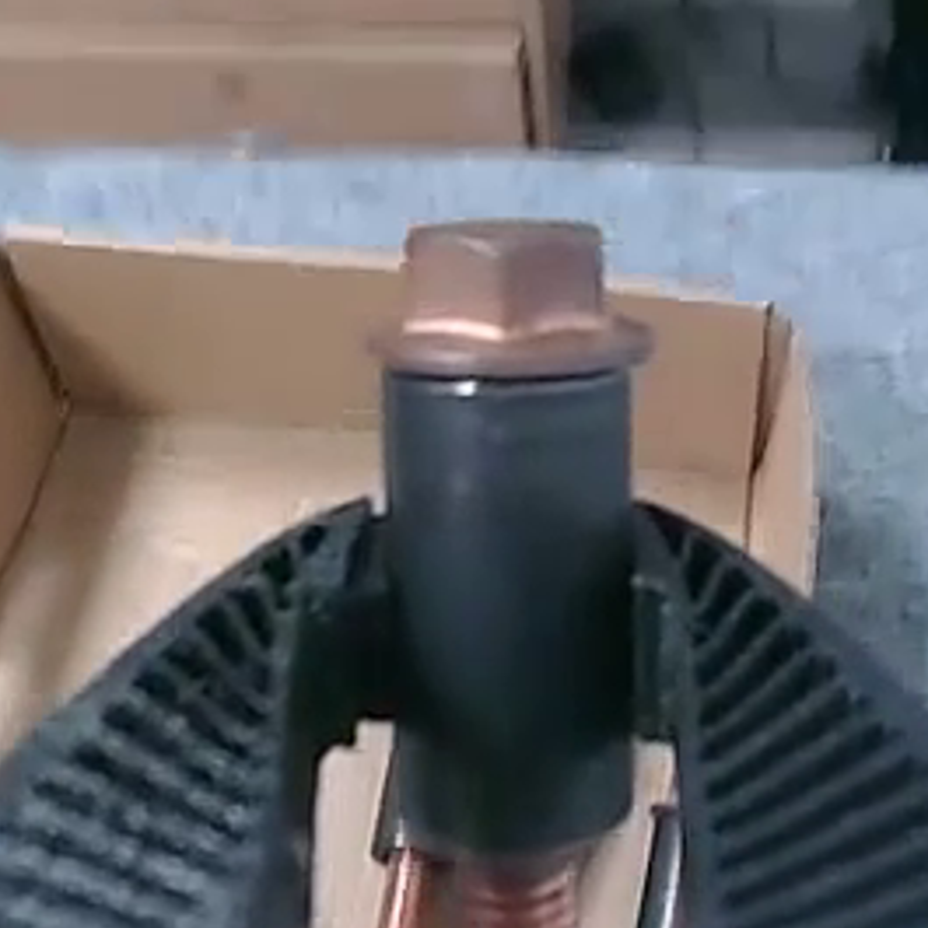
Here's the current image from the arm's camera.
> need width of the copper bolt seen at (509,292)
0.6 inches.
> How far is the copper bolt seen at (509,292) to the black sleeve seen at (509,492)?
0.6 inches.
> Camera distance of the copper bolt seen at (509,292)?
4.6 inches.
